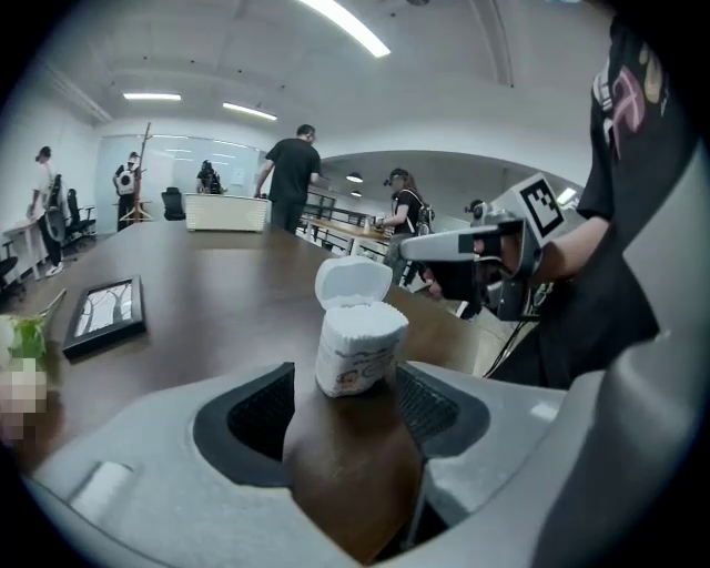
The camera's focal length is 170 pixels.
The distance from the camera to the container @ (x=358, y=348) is 4.4 inches.
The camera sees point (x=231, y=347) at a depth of 5.8 inches.
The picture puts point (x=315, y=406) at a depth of 4.8 inches.
